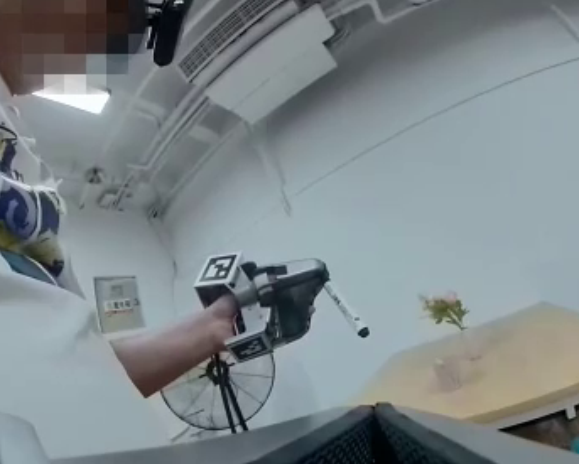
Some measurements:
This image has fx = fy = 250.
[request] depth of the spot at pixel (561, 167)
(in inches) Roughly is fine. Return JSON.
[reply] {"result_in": 37}
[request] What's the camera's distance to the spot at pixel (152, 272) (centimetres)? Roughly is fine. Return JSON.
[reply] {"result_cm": 279}
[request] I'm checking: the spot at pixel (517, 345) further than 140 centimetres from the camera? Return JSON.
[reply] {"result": false}
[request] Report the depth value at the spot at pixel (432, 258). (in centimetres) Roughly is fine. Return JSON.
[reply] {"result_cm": 135}
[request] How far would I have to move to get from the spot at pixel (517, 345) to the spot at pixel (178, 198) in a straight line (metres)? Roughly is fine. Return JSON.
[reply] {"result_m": 3.42}
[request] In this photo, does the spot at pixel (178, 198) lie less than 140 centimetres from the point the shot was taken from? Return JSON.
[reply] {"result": false}
